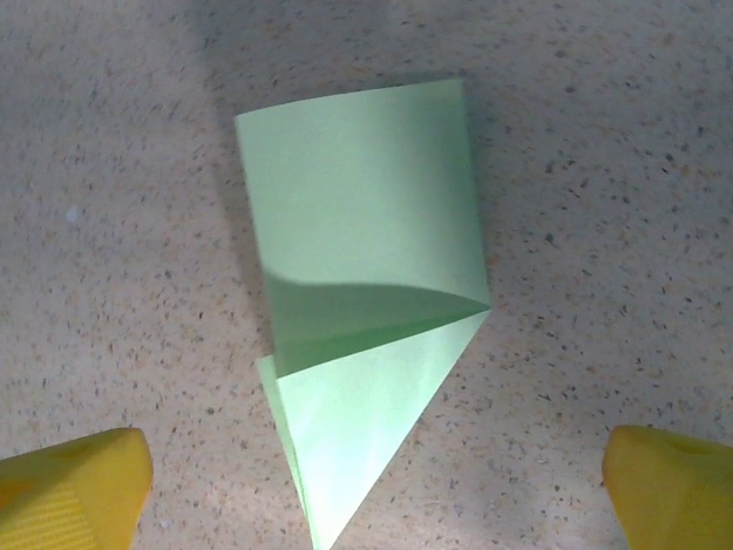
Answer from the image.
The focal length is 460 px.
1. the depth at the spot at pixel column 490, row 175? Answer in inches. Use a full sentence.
The spot at pixel column 490, row 175 lies at roughly 8.2 in from the camera.
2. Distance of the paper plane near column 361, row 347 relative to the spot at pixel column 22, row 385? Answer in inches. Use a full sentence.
The paper plane near column 361, row 347 lies at a distance from the spot at pixel column 22, row 385 of about 8.2 in.
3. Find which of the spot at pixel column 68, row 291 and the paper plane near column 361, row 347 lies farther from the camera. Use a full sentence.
Of the spot at pixel column 68, row 291 and the paper plane near column 361, row 347, the camera is farther from the spot at pixel column 68, row 291.
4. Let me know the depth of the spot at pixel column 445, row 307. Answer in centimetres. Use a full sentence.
In this image, the depth of the spot at pixel column 445, row 307 is roughly 20.1 cm.
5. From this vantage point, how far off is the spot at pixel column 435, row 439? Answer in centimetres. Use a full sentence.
From the viewpoint of this photo, the spot at pixel column 435, row 439 is 20.3 cm away.
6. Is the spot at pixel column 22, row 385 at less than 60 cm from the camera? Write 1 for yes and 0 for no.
1
